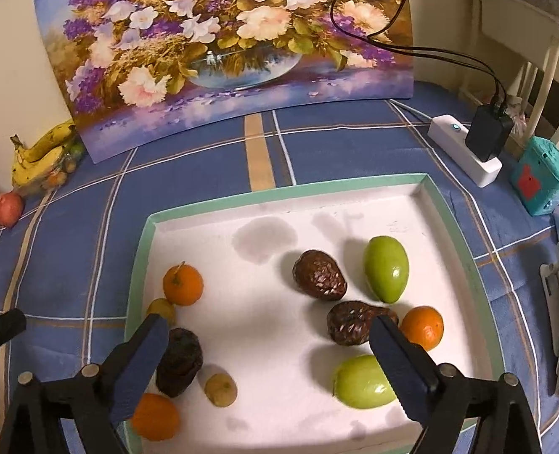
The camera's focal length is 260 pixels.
Of the spot at pixel (108,74) and the spot at pixel (118,273), is the latter farther from the camera?
no
Of the power strip at (464,154) and the spot at pixel (392,280), is the latter farther from the camera?
no
Of the spot at pixel (441,103) and the flower painting at (234,40), is the latter farther from the camera?
no
Of the spot at pixel (138,373) and the spot at pixel (405,263), is the latter farther from the camera?
yes
So is the spot at pixel (79,159) further from the camera than 30 centimetres, would you say?
yes
